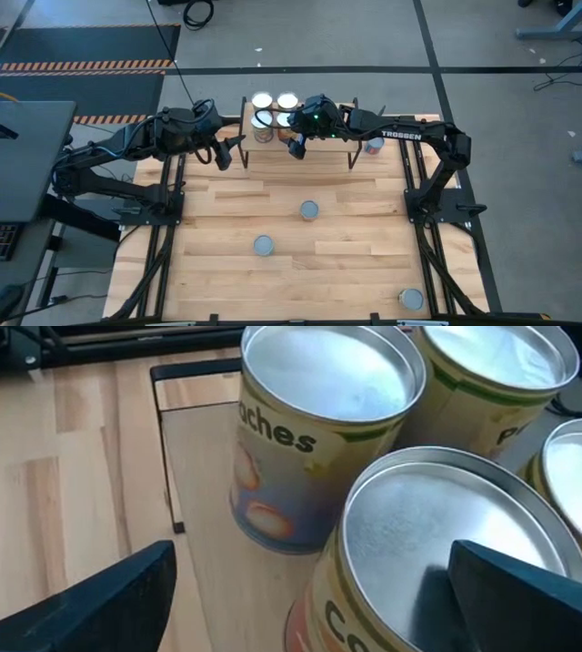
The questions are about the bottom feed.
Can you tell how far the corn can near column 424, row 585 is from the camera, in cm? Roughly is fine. 10
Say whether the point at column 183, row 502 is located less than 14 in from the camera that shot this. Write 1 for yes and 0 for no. 1
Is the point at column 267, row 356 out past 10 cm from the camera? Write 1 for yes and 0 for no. 1
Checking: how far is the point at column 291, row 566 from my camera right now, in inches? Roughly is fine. 8
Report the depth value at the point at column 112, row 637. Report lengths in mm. 72
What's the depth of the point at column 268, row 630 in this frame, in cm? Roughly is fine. 19
